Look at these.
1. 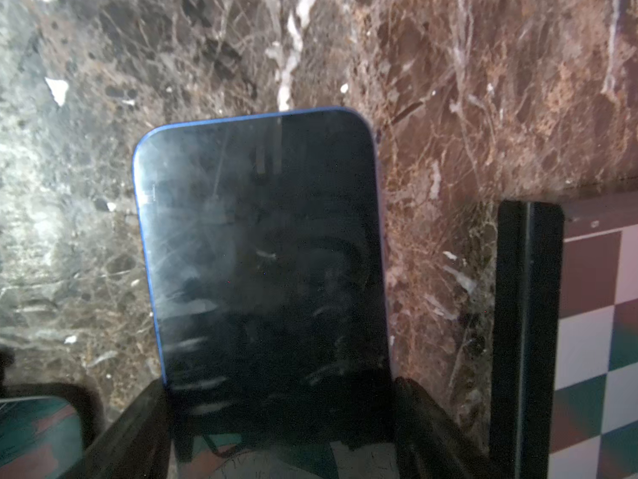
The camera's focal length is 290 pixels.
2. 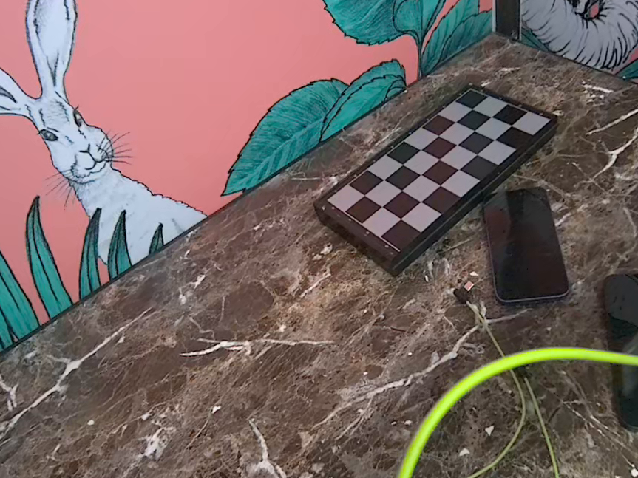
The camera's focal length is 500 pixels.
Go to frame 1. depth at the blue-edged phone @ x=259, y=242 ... 84 mm
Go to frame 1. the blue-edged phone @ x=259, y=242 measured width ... 70 mm
